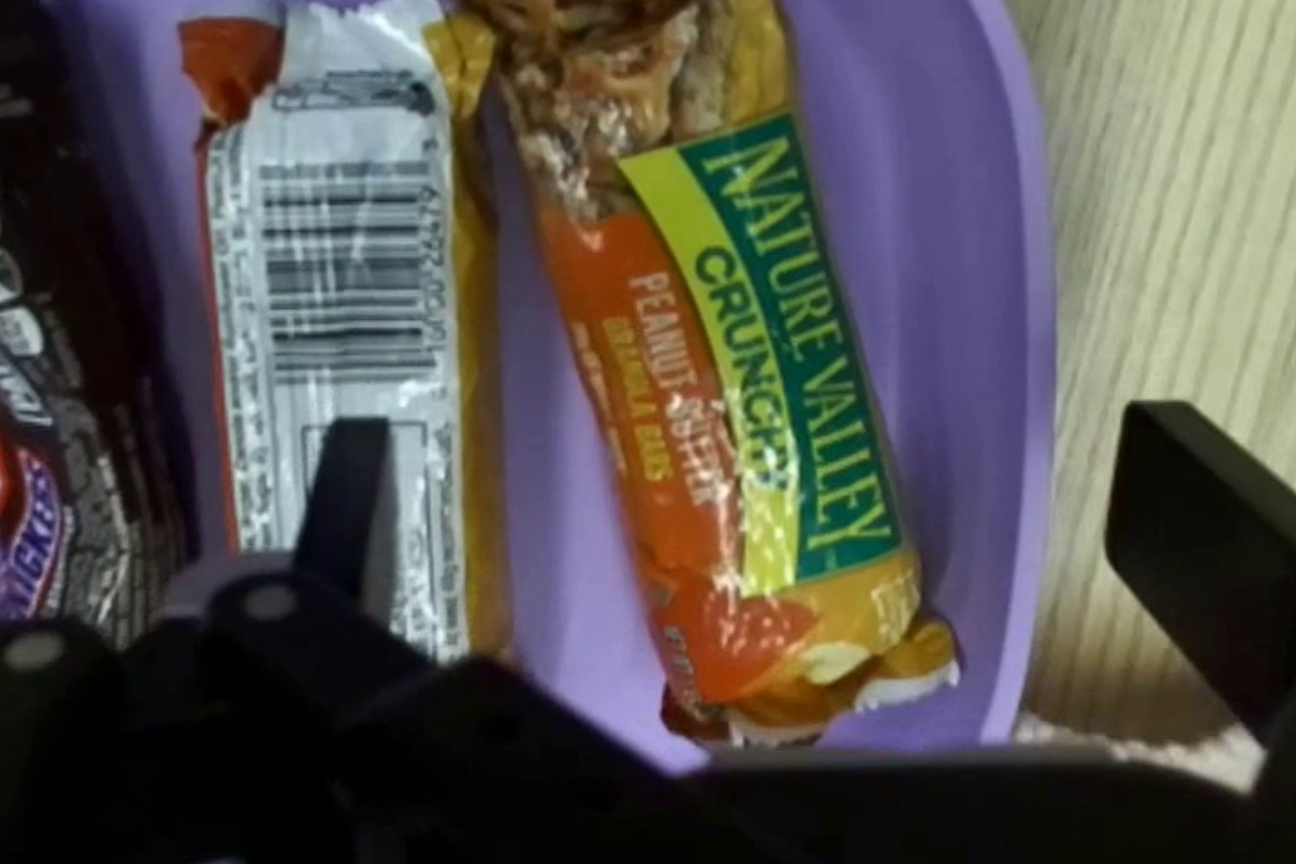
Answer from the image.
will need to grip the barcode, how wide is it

About 0.023 meters.

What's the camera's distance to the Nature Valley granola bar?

I'd estimate 0.186 meters.

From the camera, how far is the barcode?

I'd say 0.186 meters.

